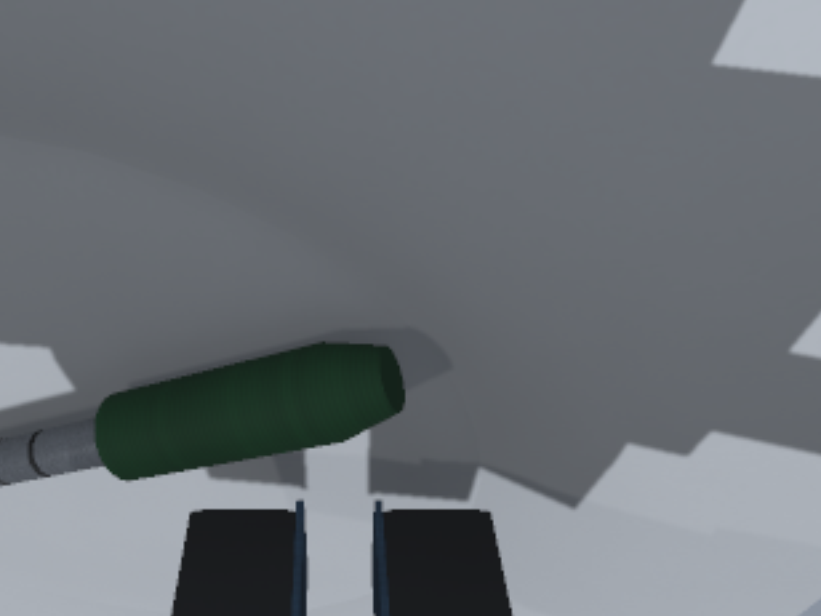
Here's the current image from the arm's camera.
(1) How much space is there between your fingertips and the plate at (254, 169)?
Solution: About 0.05 m straight-line.
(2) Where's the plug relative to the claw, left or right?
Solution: From what I can see, left.
